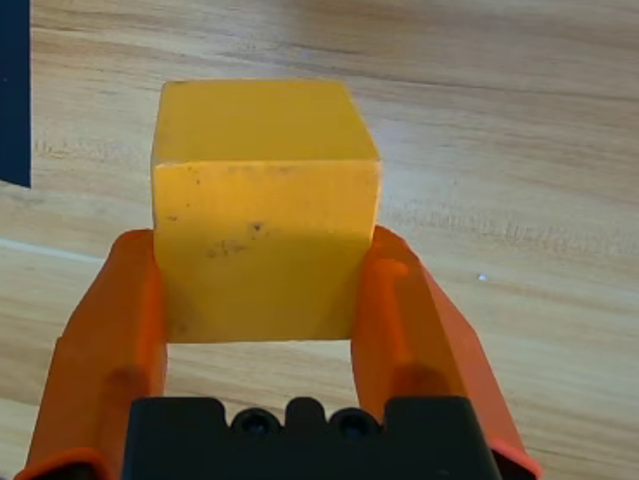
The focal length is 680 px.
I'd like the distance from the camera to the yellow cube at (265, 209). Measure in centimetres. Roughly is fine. 12 cm
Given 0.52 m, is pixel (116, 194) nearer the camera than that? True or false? true
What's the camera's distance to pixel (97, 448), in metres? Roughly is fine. 0.09 m
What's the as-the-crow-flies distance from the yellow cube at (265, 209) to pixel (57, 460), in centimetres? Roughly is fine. 6 cm
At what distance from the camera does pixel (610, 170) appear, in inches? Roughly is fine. 10 in
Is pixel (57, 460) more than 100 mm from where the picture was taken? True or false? false
